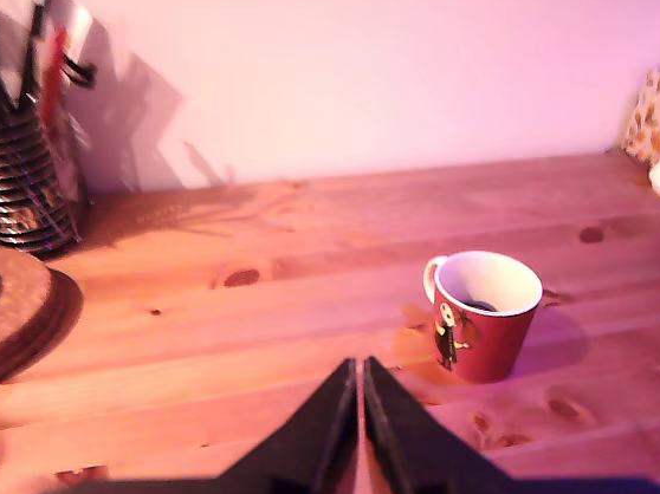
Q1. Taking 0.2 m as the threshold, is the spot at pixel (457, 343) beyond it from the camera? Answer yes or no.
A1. Yes

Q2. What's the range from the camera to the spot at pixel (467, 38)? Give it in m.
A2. ~0.691 m

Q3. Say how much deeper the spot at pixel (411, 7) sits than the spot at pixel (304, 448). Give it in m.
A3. ~0.568 m

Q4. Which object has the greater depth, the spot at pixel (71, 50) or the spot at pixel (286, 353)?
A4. The spot at pixel (71, 50)

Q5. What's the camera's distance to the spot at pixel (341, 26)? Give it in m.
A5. ~0.648 m

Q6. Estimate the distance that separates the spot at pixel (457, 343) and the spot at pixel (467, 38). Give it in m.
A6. ~0.445 m

